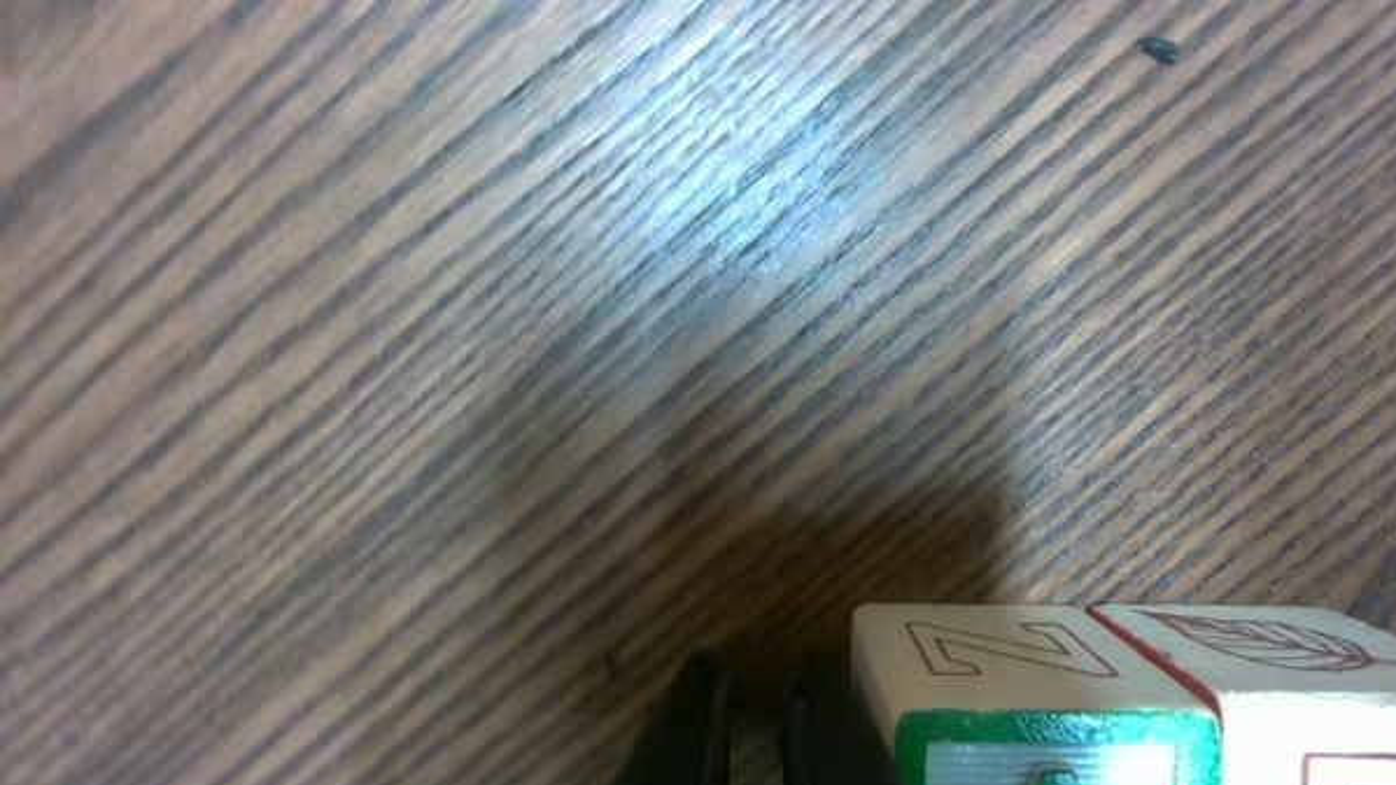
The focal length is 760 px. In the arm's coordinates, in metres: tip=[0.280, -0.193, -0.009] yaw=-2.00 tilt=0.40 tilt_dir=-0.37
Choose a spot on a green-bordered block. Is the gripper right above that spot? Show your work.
Green-bordered block: at (1054, 744)
Spot straight below the gripper: (743, 681)
Offset right in the picture ≈ 0.029 m
Offset up in the picture ≈ 0.006 m (as if seen from straight overhead; perspective puts the point's pixel below the landing spot)
Picture right, in the arm's axes = (cos(yaw), sin(yaw)) = (cos(-2.00), sin(-2.00)) = (-0.416, -0.909)
Picture up, in the arm's axes = (-sin(yaw), cos(yaw)) = (0.909, -0.416)
Move = offset right · picture right + offset up · picture up = 0.029 · (-0.416, -0.909) + 0.006 · (0.909, -0.416) = (-0.007, -0.029) m
Goal = tip + move = (0.280, -0.193) + (-0.007, -0.029) = (0.273, -0.222) m
Length of the move = √((-0.007)² + (-0.029)²) = 0.030 m
Lined up (within 0.02 m)? 0.030 ≥ 0.02, so no
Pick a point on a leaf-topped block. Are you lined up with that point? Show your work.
Leaf-topped block: at (1355, 713)
Spot straight below the gripper: (743, 681)
Offset right in the picture ≈ 0.058 m
Offset up in the picture ≈ 0.009 m (as if seen from straight overhead; perspective puts the point's pixel below the landing spot)
Picture right, in the arm's axes = (cos(yaw), sin(yaw)) = (cos(-2.00), sin(-2.00)) = (-0.416, -0.909)
Picture up, in the arm's axes = (-sin(yaw), cos(yaw)) = (0.909, -0.416)
Move = offset right · picture right + offset up · picture up = 0.058 · (-0.416, -0.909) + 0.009 · (0.909, -0.416) = (-0.016, -0.056) m
Goal = tip + move = (0.280, -0.193) + (-0.016, -0.056) = (0.264, -0.249) m
Length of the move = √((-0.016)² + (-0.056)²) = 0.058 m
Lined up (within 0.02 m)? 0.058 ≥ 0.02, so no
